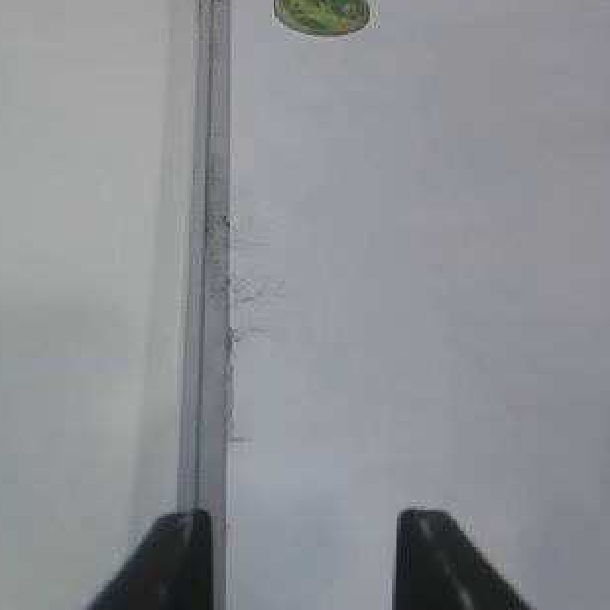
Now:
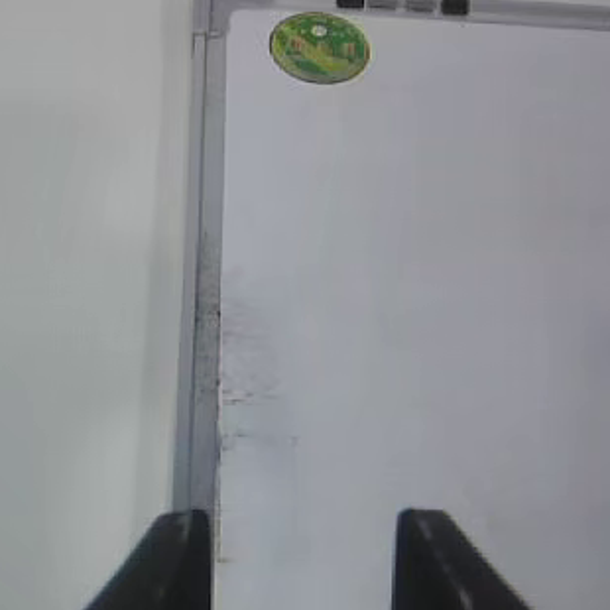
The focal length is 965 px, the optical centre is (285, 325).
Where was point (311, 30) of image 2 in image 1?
out of view
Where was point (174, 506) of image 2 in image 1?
[185, 392]
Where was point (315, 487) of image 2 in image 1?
[330, 374]
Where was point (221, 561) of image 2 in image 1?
[236, 439]
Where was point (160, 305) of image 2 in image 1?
[169, 219]
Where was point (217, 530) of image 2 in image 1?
[230, 412]
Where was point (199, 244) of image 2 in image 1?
[208, 168]
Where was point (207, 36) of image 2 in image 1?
out of view
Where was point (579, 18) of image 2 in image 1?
out of view
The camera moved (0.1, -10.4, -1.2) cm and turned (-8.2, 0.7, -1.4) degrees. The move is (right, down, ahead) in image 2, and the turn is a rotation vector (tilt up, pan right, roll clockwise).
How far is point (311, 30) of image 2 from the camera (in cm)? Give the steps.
Same point in image 1: out of view, so can't triangulate
Depth: about 54.0 cm
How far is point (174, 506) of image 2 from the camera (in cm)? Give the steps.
Same point in image 1: (185, 392)
Lens distortion: small
Without the rotation = (185, 392) rotated by (8.2, -0.7, 1.4) degrees = (173, 251)
Shift in y = 251 - 506 = -255 px
Pixels from centre = 251 - 325 = -74 px
Depth = (focal length * move down - pixels from centre * move ahead) / shift = (965 * (-10.4) - (-74) * (-1.2)) / (-255) = (-10036 - 88.8) / (-255) = -10124.8 / (-255) = 39.7 cm
